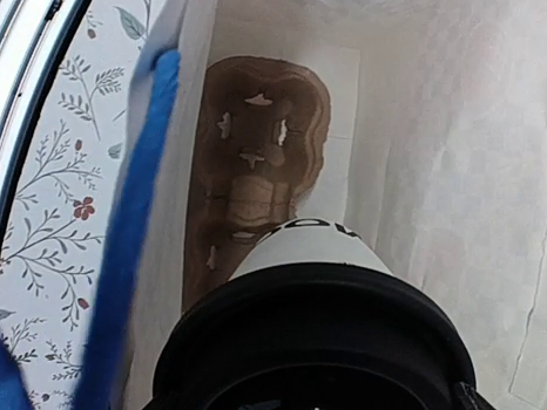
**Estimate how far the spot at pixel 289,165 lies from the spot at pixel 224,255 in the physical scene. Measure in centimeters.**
~9.3 cm

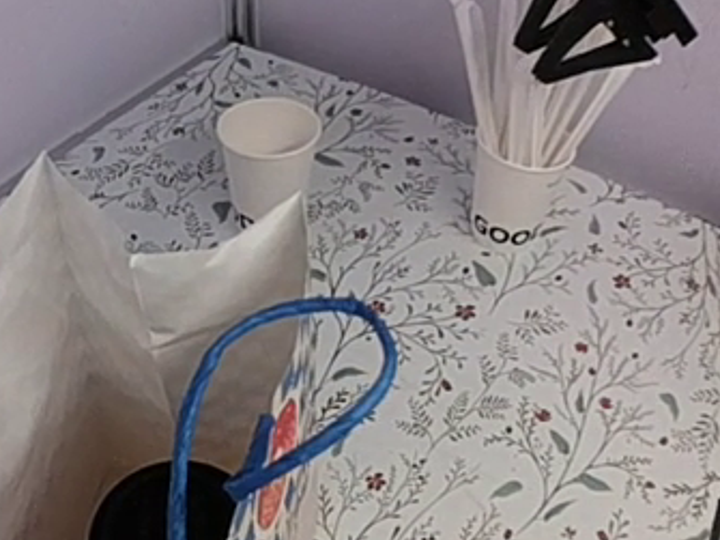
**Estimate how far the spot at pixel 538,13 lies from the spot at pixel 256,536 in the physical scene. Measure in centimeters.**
~37.3 cm

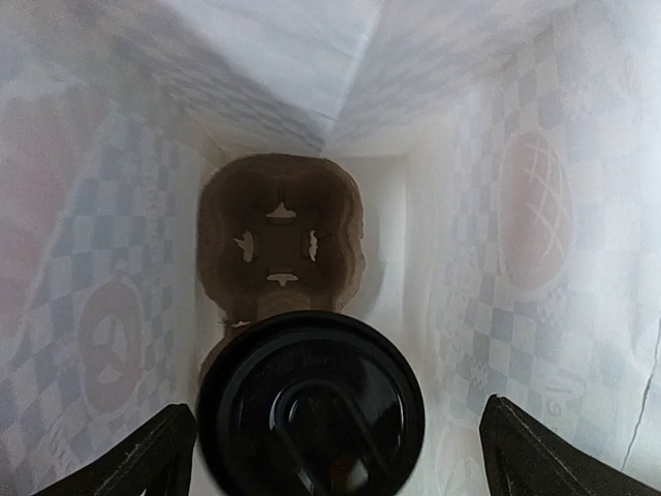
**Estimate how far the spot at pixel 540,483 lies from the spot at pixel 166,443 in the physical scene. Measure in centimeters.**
~9.3 cm

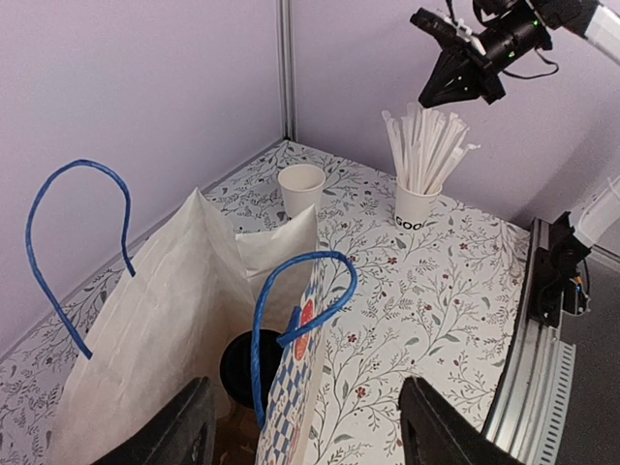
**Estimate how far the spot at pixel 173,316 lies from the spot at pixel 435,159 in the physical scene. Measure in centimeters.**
~48.9 cm

